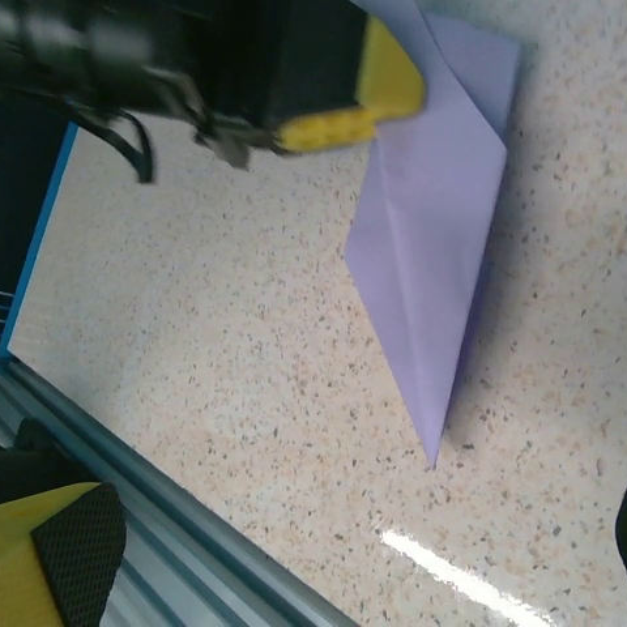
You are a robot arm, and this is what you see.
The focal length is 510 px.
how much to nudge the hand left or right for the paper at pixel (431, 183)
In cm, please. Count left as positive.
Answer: -2.8
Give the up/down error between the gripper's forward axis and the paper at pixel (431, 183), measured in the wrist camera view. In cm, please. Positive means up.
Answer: +2.6
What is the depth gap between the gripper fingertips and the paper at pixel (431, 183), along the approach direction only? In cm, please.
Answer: 16.0
